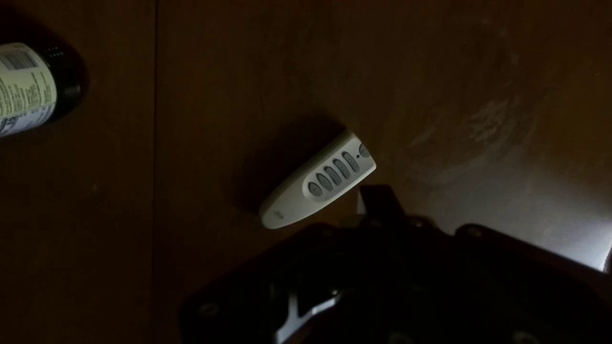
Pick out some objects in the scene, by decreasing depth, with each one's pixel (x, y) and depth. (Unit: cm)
1. white remote control: [345, 162]; 35.5 cm
2. dark bottle: [43, 79]; 24.7 cm

